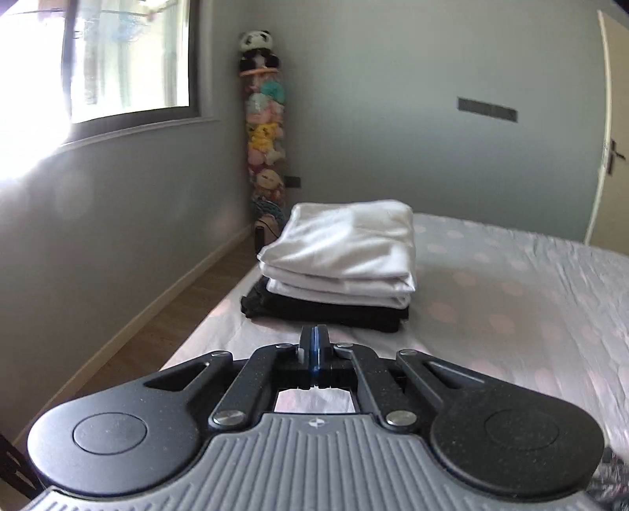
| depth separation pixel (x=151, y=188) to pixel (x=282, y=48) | 46 centimetres. |
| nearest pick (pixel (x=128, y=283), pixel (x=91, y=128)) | Pixel (x=91, y=128). |
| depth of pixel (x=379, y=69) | 151 centimetres. |
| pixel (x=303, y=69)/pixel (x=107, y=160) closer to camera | Pixel (x=107, y=160). |
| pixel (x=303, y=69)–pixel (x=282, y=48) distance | 23 centimetres. |
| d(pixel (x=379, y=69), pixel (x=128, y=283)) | 182 centimetres. |
